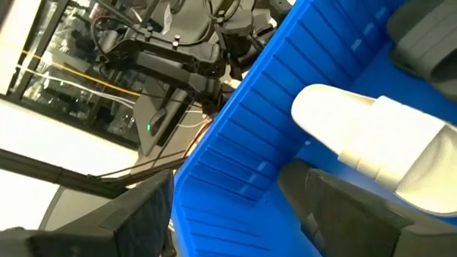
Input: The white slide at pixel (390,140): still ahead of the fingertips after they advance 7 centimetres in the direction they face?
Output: Yes
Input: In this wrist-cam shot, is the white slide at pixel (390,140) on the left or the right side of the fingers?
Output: Right
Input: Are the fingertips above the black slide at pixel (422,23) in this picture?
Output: No
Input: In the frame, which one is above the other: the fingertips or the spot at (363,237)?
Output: The fingertips
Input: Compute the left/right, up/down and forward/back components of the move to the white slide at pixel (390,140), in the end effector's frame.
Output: Right by 18.6 centimetres; down by 4.6 centimetres; forward by 16.3 centimetres
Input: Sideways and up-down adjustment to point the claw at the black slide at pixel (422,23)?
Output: Right by 24.7 centimetres; up by 8.2 centimetres
